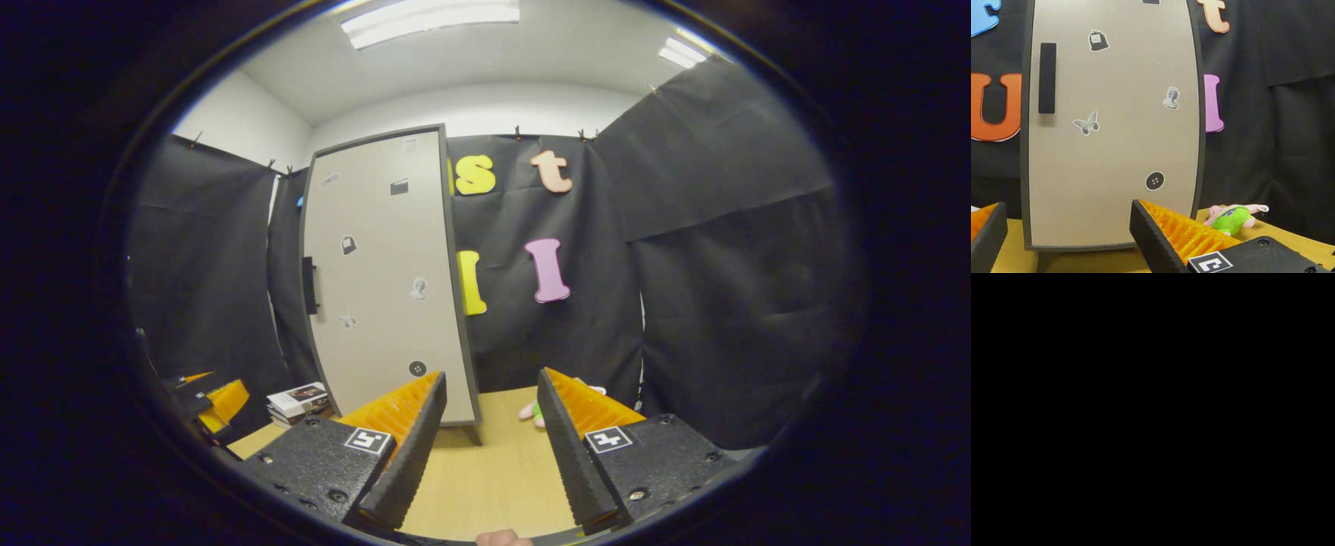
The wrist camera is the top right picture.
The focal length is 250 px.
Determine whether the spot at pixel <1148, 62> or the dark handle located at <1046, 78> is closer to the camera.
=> the dark handle located at <1046, 78>
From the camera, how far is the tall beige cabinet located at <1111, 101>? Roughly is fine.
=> 0.46 meters
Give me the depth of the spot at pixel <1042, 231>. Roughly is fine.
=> 0.44 meters
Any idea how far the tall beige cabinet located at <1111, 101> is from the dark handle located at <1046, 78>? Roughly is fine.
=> 0.13 meters
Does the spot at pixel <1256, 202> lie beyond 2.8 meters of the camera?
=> no
